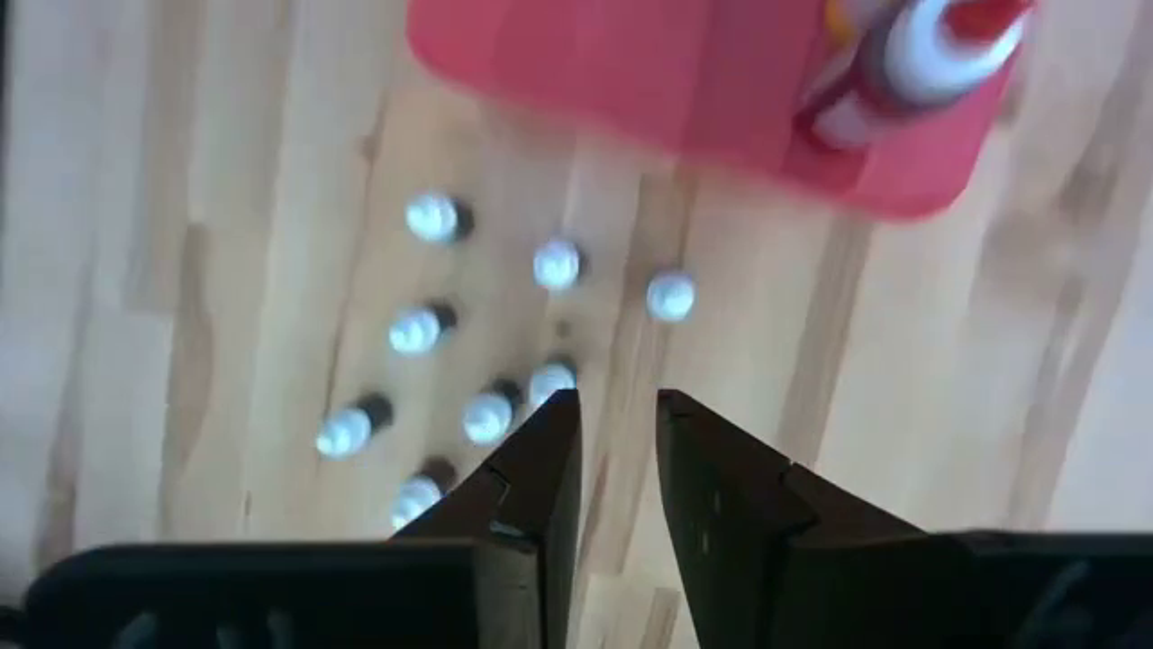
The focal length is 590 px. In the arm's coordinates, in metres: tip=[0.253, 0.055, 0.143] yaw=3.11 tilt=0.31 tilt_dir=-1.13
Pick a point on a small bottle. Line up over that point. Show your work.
Small bottle: at (357, 420)
Going straight down, the gripper lands at: (648, 335)
Gap right in the picture ≈ -0.121 m
Gap up in the picture ≈ -0.035 m
Picture right, in the arm's axes = (cos(yaw), sin(yaw)) = (cos(3.11), sin(3.11)) = (-1.000, 0.032)
Picture up, in the arm's axes = (-sin(yaw), cos(yaw)) = (-0.032, -1.000)
Move = gap right × picture right + gap up × picture up = -0.121 × (-1.000, 0.032) + (-0.035) × (-0.032, -1.000) = (0.122, 0.031) m
Target = tip + move = (0.253, 0.055) + (0.122, 0.031) = (0.375, 0.086) m
Distance to move = √(0.122² + 0.031²) = 0.126 m
Lined up before the move (within 0.02 m)? 0.126 ≥ 0.02, so no
